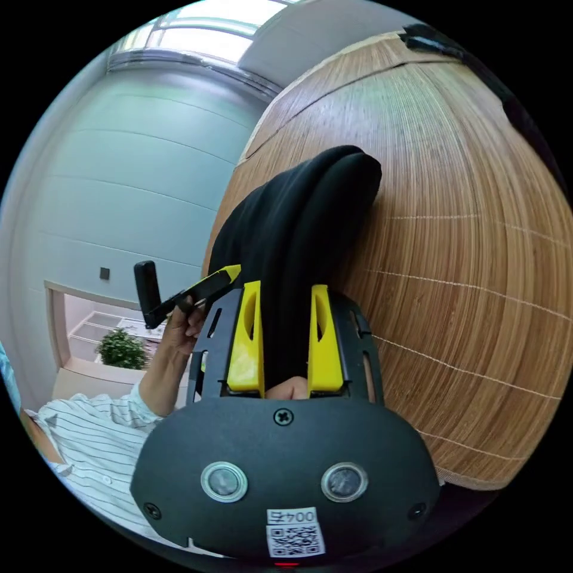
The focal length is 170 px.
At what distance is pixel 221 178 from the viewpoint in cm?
161.8

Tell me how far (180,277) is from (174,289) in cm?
15.3

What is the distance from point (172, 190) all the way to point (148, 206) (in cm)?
31.4

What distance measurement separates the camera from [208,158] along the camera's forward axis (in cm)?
145.7

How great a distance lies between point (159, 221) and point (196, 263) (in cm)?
63.9

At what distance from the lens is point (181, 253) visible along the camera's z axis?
1.61 m

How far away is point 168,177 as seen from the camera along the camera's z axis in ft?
4.24

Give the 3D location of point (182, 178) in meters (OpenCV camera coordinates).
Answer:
(-1.159, -1.231, 1.383)

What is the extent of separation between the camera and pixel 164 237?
1462 millimetres

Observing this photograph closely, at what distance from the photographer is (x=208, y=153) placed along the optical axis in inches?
56.67

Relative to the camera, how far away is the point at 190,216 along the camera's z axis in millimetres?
1565

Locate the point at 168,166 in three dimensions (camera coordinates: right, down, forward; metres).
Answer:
(-1.313, -1.352, 1.250)

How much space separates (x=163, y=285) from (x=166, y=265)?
0.22 m

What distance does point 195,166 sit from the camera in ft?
4.65

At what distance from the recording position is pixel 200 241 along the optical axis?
1.69 m

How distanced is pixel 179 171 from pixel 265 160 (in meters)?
1.50

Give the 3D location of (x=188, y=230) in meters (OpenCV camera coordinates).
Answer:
(-1.083, -0.650, 1.591)
